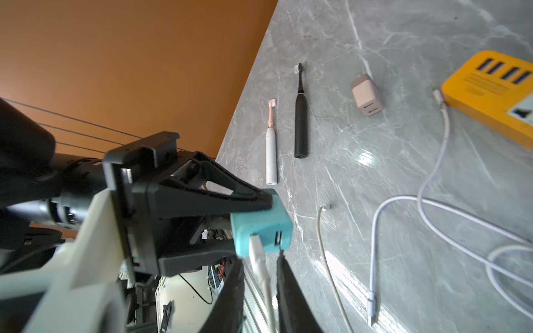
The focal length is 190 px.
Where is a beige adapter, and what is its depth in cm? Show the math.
Location: (365, 91)
Endpoints: (359, 74), (372, 114)
Span in the image = sqrt((372 - 359)**2 + (114 - 74)**2) = 42 px
True span ~ 6.2 cm
Depth = focal length * true span / span in the image = 190 * 6.2 / 42 = 28.0 cm
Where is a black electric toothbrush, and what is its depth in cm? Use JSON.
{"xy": [300, 115], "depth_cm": 39.3}
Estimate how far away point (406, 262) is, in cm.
22.9
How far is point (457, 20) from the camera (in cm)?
24.3
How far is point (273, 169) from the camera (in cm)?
42.8
